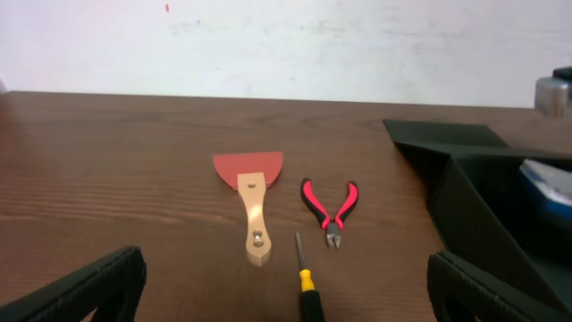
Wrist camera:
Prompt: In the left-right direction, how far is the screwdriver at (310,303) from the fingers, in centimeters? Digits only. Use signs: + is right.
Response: +1.9

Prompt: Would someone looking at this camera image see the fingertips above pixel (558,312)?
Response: Yes.

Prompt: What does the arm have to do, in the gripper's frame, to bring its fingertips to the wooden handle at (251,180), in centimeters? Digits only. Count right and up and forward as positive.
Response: -4.6, -11.0, +24.8

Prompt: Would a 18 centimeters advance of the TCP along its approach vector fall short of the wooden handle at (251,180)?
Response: Yes.

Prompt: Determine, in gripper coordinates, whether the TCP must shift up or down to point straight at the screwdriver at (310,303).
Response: down

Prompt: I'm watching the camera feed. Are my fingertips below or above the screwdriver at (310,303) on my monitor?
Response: Above.

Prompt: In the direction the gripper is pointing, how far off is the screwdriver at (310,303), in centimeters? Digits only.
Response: 9.3

